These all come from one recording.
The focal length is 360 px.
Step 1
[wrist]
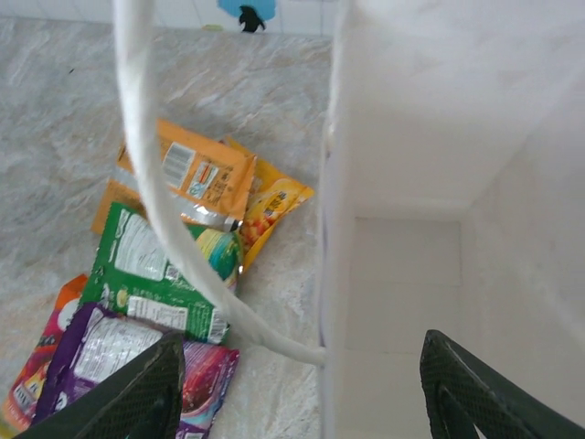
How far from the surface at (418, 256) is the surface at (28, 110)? 58.5cm.
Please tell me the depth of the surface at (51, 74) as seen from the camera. 54.9cm.
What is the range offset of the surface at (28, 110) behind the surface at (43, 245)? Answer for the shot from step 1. 9.0cm.
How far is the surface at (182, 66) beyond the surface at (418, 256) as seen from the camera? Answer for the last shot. 14.6cm.
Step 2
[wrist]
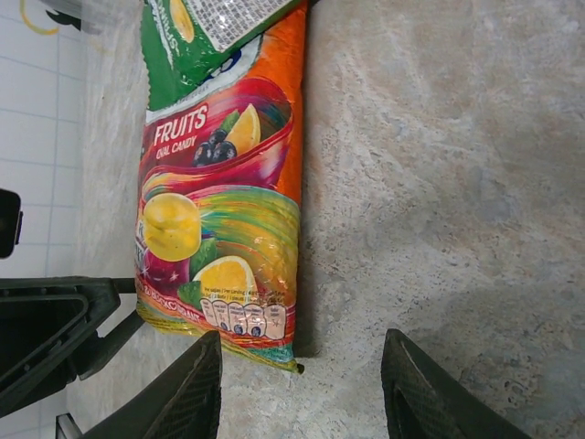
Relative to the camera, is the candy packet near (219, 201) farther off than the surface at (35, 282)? No.
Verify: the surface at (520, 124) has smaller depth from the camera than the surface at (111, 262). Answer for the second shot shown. Yes.
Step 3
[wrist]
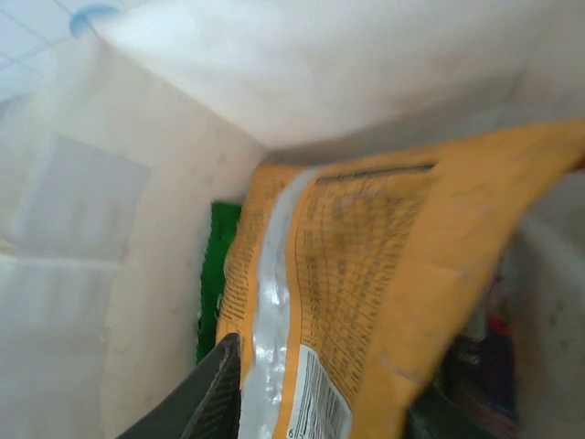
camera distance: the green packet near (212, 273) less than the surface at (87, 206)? No.
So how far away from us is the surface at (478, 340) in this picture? 17.8cm.
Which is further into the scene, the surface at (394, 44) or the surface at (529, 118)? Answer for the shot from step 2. The surface at (394, 44).
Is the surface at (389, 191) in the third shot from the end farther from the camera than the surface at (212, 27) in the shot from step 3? Yes.
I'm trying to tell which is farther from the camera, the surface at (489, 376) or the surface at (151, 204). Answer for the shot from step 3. The surface at (489, 376).
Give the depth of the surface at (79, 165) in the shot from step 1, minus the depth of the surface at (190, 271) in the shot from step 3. 30.4cm.
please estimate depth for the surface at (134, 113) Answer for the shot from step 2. 32.1cm.
